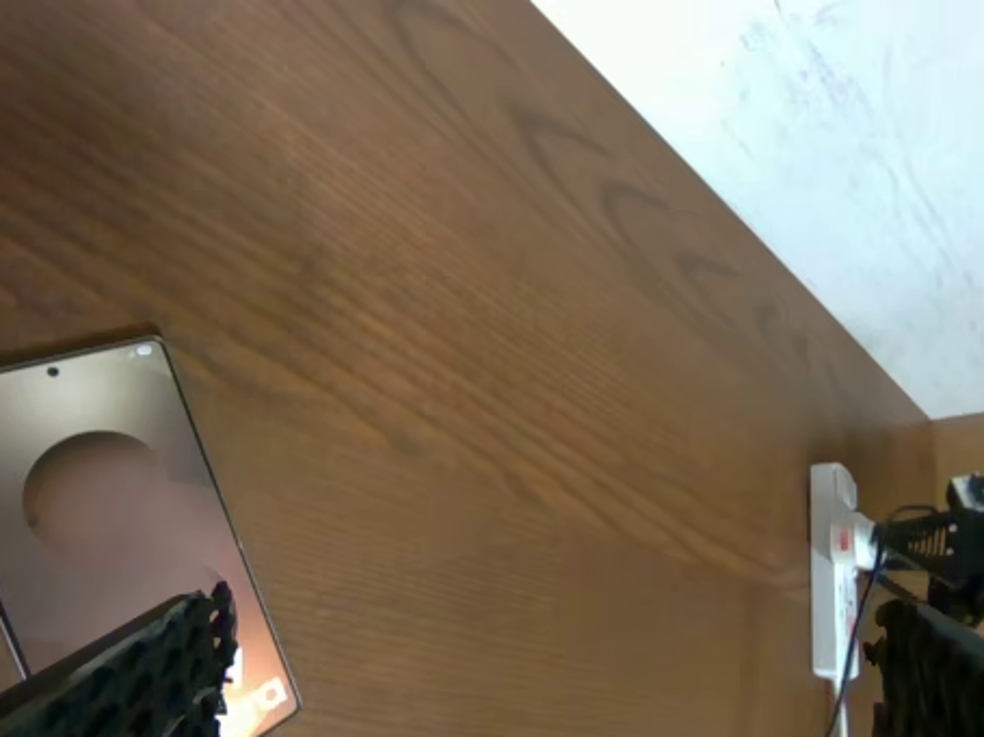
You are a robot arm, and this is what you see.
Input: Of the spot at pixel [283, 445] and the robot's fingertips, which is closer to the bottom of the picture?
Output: the robot's fingertips
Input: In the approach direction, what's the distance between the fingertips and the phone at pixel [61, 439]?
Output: approx. 13.9 cm
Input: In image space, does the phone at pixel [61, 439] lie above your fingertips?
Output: yes
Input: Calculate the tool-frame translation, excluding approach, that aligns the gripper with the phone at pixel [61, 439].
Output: left 17.7 cm; down 5.0 cm
